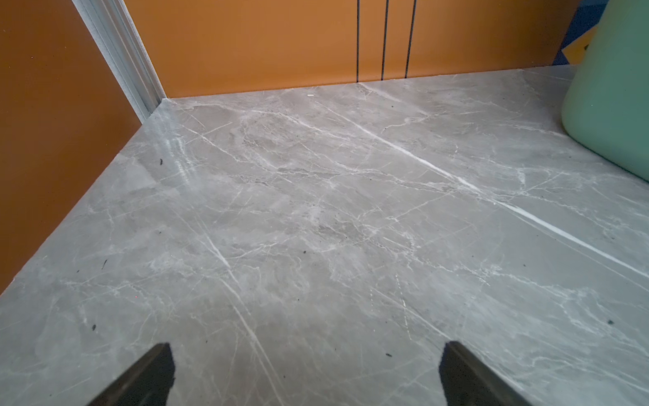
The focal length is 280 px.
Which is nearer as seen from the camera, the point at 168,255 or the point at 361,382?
the point at 361,382

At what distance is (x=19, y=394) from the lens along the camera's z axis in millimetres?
163

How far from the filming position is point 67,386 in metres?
0.165

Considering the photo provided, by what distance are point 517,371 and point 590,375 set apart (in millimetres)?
35

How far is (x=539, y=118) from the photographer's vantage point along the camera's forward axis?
310 mm

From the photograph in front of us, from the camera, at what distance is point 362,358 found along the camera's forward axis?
0.166 m

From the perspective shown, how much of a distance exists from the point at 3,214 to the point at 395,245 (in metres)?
0.348

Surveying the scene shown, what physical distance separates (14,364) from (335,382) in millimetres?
213

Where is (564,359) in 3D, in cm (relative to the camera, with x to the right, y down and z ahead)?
(12.9, 7.9, 16.1)

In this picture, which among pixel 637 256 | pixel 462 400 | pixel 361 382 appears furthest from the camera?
pixel 637 256

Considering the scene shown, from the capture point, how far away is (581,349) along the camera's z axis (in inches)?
6.44

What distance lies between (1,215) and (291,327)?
28.6 centimetres

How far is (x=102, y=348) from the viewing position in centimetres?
17.9

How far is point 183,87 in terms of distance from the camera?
1.470 ft

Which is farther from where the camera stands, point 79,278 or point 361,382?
point 79,278

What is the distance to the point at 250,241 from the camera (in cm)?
22.9

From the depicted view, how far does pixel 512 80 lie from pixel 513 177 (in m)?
0.186

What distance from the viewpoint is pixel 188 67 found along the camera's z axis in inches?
16.76

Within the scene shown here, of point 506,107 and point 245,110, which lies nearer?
point 506,107

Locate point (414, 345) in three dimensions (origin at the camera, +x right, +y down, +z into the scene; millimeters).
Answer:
(52, 78, 169)

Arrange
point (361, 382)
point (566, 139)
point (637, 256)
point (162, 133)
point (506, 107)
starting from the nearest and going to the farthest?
point (361, 382)
point (637, 256)
point (566, 139)
point (506, 107)
point (162, 133)

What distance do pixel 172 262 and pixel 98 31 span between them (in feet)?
1.136

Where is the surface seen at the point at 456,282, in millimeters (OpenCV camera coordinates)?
(88, 50, 194)
